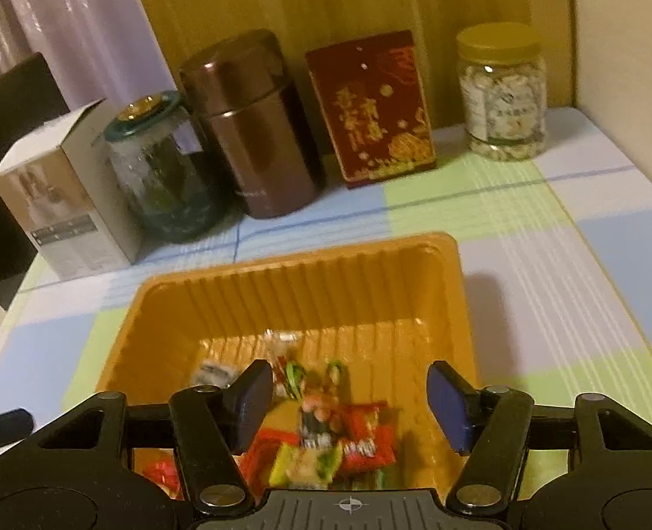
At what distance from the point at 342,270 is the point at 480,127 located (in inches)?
9.80

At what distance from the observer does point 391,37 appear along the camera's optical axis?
0.365 m

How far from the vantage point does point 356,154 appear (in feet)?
1.498

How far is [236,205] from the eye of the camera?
525 mm

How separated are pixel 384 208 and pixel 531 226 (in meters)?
0.153

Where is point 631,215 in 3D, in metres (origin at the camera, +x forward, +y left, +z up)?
(0.342, -0.290, 0.047)

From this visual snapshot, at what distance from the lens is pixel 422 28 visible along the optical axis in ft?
1.458

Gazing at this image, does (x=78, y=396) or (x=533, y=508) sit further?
(x=78, y=396)

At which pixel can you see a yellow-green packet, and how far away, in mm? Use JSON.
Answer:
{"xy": [304, 466], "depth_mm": 245}

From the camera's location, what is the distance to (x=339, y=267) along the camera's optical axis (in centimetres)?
32.4

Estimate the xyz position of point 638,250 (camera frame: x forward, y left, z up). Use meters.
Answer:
(0.313, -0.274, 0.013)

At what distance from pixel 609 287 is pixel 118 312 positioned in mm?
489

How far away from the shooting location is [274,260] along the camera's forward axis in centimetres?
33.8

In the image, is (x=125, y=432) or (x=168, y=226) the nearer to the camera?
(x=125, y=432)

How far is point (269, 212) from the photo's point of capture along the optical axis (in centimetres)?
48.7

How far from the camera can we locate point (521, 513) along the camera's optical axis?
0.170 feet

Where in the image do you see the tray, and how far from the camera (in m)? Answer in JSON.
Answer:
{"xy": [453, 305], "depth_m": 0.260}

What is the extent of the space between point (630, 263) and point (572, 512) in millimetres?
346

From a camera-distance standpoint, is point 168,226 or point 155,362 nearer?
point 155,362
